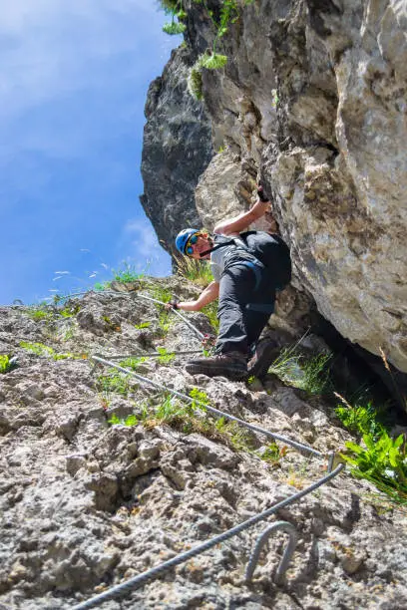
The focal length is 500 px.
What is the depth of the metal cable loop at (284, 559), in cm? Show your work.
Endpoints: (271, 523), (250, 581)
Actual size: about 30.3 cm
Size in pixels = sqrt((271 - 250)^2 + (581 - 523)^2) = 62 px
Distance = focal length * actual size / size in pixels = 500 * 30.3 / 62 = 244.4 cm
